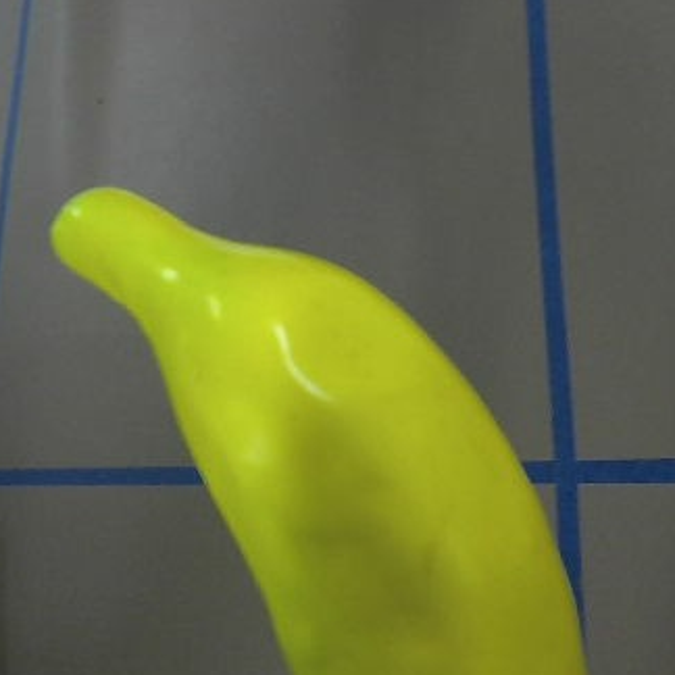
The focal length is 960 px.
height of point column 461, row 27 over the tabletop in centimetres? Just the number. 0.0
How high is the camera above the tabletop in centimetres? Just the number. 41.8
